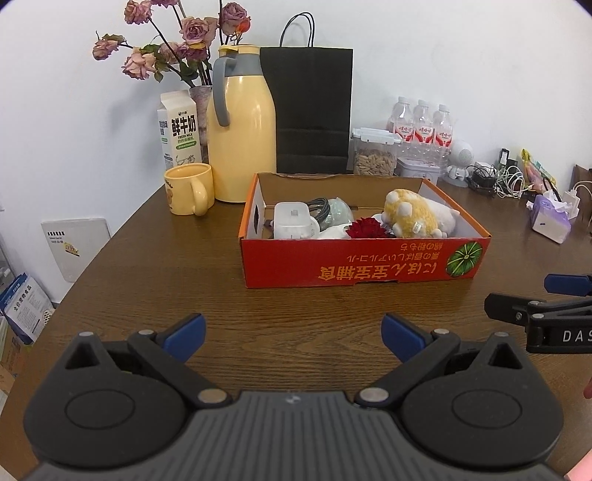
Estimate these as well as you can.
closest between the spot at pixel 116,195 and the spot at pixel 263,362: The spot at pixel 263,362
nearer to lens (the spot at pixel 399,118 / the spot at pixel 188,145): The spot at pixel 188,145
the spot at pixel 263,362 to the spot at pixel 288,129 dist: 525 millimetres
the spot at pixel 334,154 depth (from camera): 625 millimetres
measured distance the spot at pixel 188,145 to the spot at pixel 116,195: 436 millimetres
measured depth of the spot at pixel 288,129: 604 millimetres
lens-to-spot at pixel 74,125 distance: 643 millimetres
